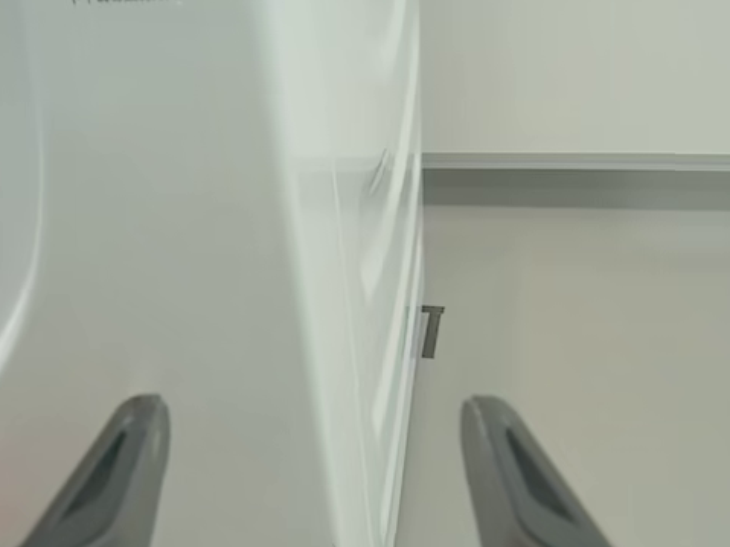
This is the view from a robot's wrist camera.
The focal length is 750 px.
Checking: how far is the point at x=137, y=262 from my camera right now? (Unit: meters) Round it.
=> 0.20 m
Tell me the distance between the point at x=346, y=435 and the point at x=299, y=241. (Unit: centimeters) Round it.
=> 10 cm
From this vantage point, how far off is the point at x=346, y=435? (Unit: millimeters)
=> 270 mm
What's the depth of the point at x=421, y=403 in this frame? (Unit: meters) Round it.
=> 0.58 m
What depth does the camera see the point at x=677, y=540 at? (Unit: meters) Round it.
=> 0.47 m
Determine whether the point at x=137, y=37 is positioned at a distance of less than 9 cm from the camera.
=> Nope
